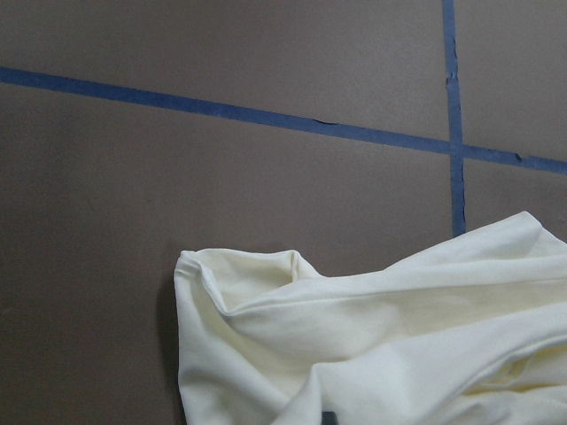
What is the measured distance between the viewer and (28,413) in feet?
0.664

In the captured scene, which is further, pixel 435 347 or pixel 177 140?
pixel 177 140

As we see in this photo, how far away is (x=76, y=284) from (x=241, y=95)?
0.498 feet

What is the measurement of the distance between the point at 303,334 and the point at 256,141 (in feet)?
0.403

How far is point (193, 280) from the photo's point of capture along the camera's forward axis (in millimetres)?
220

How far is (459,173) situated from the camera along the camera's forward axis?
0.283 metres

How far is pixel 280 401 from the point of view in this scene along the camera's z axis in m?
0.210

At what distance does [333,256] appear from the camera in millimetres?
252

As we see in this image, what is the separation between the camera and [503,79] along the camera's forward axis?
1.031 feet

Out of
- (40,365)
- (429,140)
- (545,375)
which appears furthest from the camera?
(429,140)

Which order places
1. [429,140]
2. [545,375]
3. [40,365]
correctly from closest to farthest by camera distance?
1. [40,365]
2. [545,375]
3. [429,140]

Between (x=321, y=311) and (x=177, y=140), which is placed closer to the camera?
(x=321, y=311)

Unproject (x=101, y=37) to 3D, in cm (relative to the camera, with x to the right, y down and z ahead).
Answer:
(-11.8, -11.5, 26.6)

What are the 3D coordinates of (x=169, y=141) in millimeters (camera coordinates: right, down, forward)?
(-70, -45, 254)

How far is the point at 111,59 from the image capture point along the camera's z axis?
0.863 feet

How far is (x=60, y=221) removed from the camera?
0.230 metres

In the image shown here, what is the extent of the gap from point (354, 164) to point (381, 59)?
87 millimetres

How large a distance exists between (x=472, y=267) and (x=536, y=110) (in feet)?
0.496

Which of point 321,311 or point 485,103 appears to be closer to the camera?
point 321,311

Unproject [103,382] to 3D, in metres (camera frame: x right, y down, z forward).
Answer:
(-0.093, 0.087, 0.212)

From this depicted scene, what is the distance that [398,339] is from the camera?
233 mm

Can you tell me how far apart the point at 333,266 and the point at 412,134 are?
0.111 m

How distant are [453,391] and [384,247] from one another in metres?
0.088
